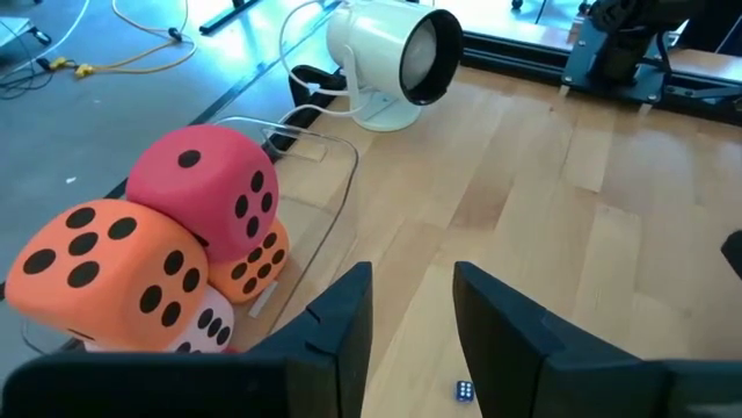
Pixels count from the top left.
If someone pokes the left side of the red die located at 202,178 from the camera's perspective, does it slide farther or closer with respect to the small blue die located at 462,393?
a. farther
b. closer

b.

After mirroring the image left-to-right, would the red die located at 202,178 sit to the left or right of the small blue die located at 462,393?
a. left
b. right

b.

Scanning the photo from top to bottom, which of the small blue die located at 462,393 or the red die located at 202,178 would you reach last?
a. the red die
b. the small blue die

b.

